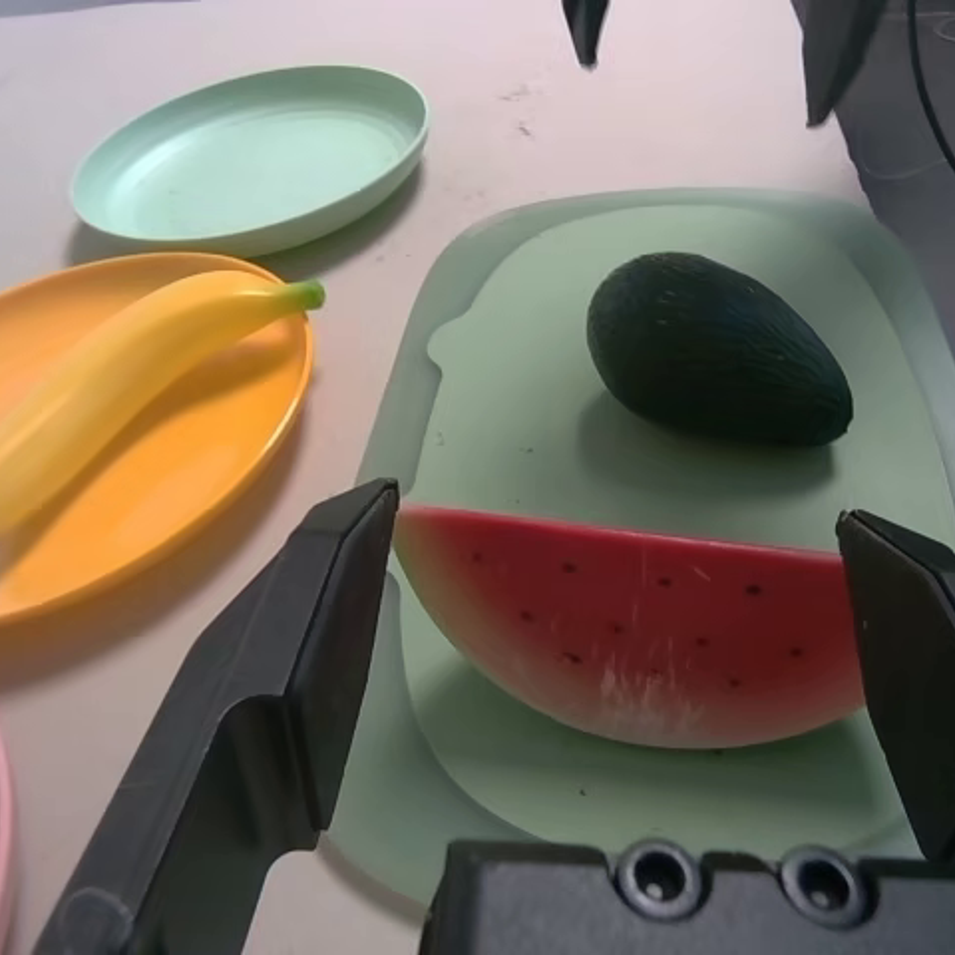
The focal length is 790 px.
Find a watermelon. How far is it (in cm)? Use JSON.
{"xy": [641, 637], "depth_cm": 16.6}
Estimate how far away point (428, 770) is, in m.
0.188
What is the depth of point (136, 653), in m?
0.223
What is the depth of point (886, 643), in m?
0.108
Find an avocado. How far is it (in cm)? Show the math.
Pixel: (695, 343)
Edge pixels: (591, 301), (853, 413)
Apparent span = √((853 - 591)² + (413 - 301)²) = 285 px
Actual span ≈ 8.7 cm
Depth = focal length · actual span / apparent span = 790 · 8.7 / 285 = 24.1 cm
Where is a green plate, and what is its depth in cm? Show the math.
Pixel: (253, 164)
Edge pixels: (81, 214), (427, 115)
Apparent span = √((427 - 81)² + (214 - 115)²) = 360 px
Actual span ≈ 18.4 cm
Depth = focal length · actual span / apparent span = 790 · 18.4 / 360 = 40.4 cm
